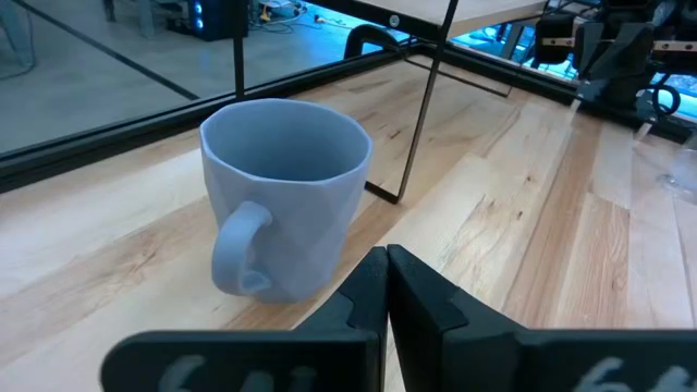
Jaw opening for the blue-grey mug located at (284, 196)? about 0.073 meters
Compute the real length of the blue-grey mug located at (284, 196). about 0.122 meters
